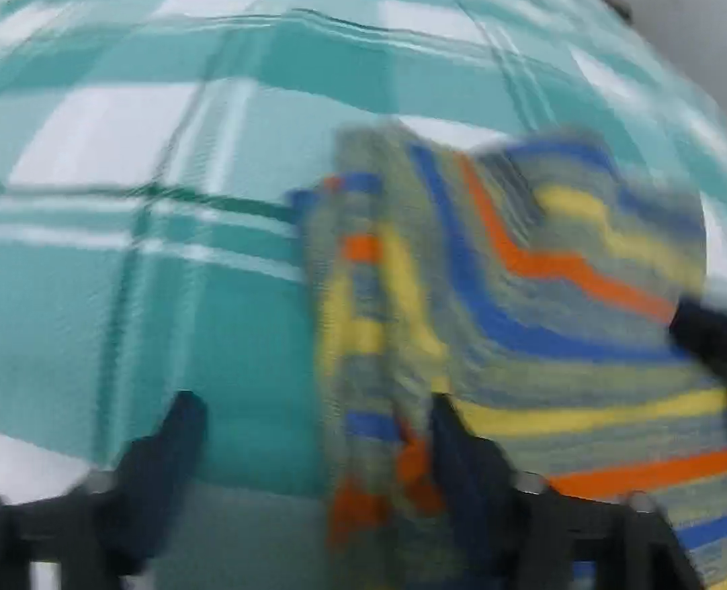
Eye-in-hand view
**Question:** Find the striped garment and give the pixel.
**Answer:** column 549, row 321

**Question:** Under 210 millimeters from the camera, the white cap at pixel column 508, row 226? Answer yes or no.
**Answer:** Not found.

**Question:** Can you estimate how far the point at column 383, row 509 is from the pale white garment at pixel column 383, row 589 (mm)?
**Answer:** Not visible.

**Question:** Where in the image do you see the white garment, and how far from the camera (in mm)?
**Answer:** Not in this picture.

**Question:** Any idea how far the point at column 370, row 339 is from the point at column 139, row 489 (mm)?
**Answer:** 72 millimeters.

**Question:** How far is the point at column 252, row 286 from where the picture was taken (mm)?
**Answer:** 126 millimeters.

